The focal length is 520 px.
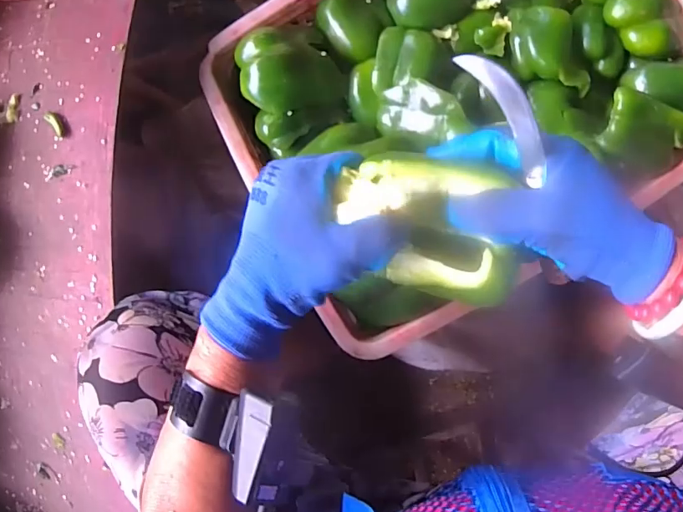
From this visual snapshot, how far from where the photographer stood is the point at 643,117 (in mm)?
394

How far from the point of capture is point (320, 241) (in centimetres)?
27.9

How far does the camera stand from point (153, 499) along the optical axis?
287 millimetres

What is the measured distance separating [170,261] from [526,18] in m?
0.560

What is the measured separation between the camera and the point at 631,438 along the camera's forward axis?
356 mm

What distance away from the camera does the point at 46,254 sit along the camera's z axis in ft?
1.447

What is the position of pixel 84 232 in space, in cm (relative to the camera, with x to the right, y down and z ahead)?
(-24.0, -1.7, 43.2)

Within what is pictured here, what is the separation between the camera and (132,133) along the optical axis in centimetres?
70.3

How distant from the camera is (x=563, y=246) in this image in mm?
265

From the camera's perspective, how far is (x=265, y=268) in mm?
292

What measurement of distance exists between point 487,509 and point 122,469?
0.840 ft

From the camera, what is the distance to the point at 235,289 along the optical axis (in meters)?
0.303

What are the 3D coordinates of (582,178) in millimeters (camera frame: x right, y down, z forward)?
(138, -45, 272)

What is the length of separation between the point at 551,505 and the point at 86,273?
41.2 cm

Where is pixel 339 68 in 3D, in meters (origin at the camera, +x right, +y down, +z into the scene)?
(-0.008, -0.182, 0.483)
